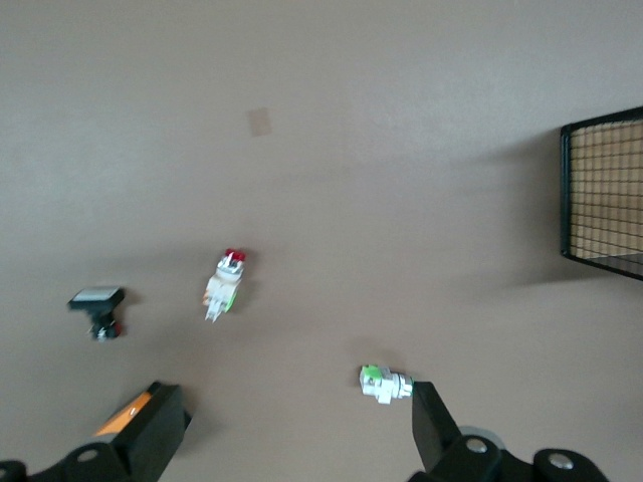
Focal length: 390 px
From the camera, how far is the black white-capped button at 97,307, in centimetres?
44.2 centimetres

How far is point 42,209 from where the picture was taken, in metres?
0.454 metres

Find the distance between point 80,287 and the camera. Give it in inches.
18.6 inches

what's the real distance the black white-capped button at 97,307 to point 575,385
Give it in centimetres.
60.0 centimetres

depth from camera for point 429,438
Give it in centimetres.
12.4 centimetres

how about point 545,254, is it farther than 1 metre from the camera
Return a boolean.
false

